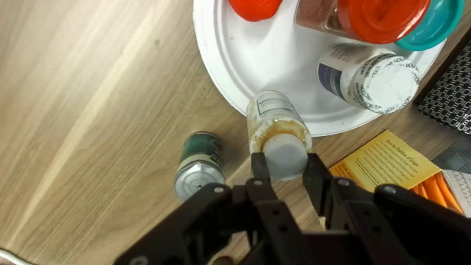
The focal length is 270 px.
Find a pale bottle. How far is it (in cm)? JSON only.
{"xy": [276, 106], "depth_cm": 19.7}
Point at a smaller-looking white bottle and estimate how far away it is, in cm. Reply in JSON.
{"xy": [367, 77], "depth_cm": 17.9}
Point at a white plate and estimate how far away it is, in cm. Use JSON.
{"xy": [265, 62], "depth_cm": 25.3}
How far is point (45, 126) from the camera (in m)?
0.272
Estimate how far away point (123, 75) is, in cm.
25.4
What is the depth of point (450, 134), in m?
0.298
